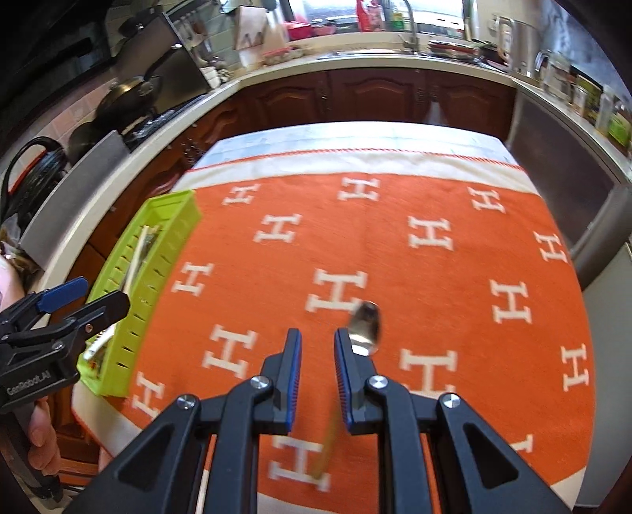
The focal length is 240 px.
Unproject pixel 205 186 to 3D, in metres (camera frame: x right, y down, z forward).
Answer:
(-0.200, -0.155, 0.382)

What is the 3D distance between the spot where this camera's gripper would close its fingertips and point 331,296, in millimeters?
90

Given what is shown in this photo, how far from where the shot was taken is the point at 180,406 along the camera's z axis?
61 mm

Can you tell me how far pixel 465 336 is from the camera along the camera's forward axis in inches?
6.73

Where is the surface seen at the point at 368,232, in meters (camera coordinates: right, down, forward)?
(0.055, -0.043, 0.251)

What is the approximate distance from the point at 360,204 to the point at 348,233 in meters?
0.048

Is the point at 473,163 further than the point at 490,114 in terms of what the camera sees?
No

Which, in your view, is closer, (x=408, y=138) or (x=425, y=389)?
(x=425, y=389)

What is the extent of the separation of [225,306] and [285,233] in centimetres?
10.6

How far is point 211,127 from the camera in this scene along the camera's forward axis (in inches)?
25.47

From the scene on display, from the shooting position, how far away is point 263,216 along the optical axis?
11.71 inches

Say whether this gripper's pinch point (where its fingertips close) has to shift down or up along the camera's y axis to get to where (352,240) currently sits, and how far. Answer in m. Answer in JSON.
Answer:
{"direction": "up", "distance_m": 0.069}

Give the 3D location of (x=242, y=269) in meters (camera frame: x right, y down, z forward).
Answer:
(-0.081, -0.003, 0.255)

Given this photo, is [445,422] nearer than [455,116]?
Yes

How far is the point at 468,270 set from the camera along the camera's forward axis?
203 millimetres

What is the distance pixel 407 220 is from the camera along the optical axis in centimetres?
25.1

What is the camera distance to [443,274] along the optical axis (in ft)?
0.678

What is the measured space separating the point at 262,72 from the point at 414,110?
61.9 cm

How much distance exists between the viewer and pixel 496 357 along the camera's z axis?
0.501 ft

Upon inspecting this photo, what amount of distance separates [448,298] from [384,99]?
852 mm

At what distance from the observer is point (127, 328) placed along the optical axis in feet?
0.658

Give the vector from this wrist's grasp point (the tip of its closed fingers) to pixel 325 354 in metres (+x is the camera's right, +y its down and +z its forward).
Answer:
(0.006, 0.030, 0.059)

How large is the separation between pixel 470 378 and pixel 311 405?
12.9 cm

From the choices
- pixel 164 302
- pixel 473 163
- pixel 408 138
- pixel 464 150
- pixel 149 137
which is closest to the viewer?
pixel 164 302

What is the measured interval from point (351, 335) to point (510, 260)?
0.190 m

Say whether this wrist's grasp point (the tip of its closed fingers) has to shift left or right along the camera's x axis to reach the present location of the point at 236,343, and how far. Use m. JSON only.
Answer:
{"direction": "left", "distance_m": 0.076}

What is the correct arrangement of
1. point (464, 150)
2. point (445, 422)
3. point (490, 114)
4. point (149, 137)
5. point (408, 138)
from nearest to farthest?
point (445, 422), point (464, 150), point (408, 138), point (149, 137), point (490, 114)
